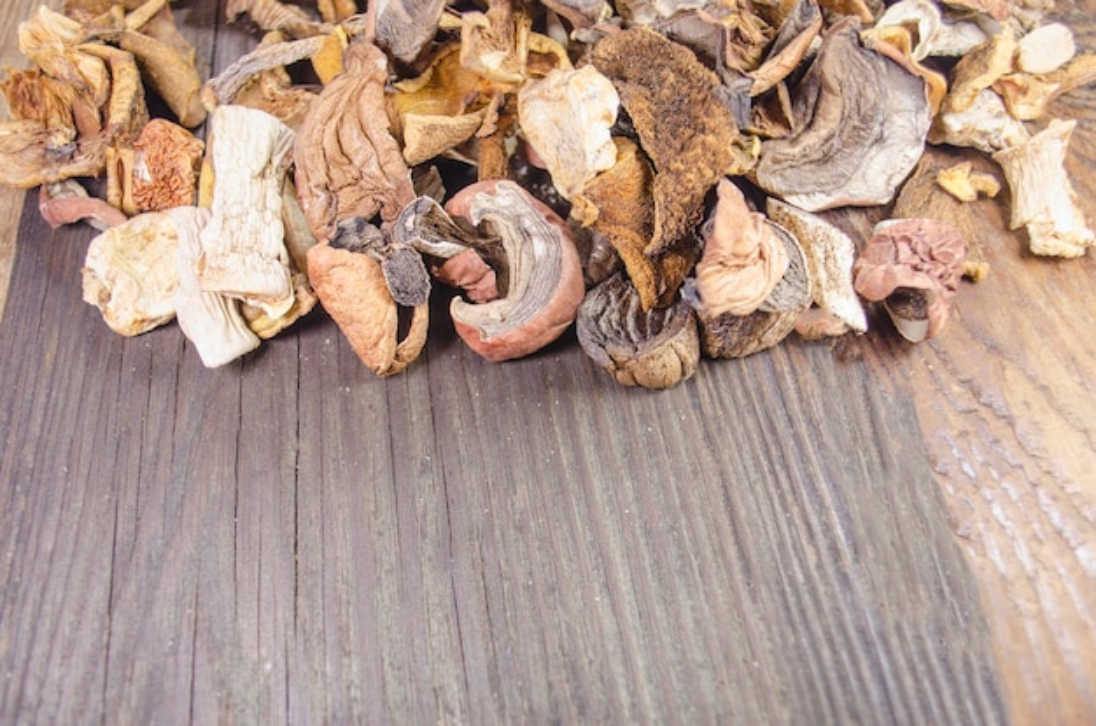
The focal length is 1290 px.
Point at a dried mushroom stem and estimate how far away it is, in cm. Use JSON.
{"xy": [247, 210], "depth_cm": 28.9}
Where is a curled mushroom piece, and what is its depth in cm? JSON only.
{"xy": [848, 128], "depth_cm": 29.4}
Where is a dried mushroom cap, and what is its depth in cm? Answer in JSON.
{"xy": [671, 125], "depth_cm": 27.6}
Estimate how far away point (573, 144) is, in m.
0.275
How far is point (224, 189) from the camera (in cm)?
29.0
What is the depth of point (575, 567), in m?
0.266
